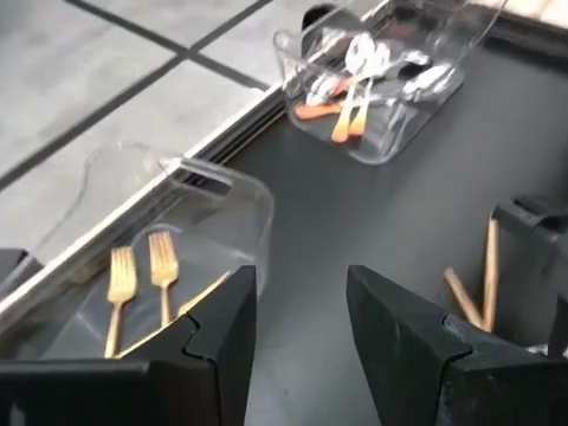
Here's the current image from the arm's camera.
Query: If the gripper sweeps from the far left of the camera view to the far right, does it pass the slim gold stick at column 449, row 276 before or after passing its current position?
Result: after
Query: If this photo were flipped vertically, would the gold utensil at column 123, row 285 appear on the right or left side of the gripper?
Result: left
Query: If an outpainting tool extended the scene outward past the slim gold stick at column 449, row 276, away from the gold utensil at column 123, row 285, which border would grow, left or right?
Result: right
